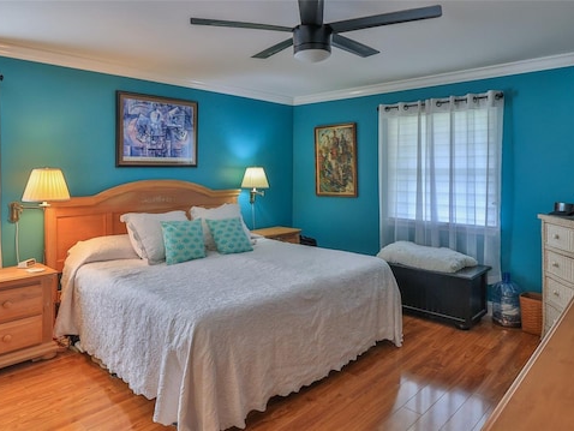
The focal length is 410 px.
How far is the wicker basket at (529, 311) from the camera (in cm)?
350.0
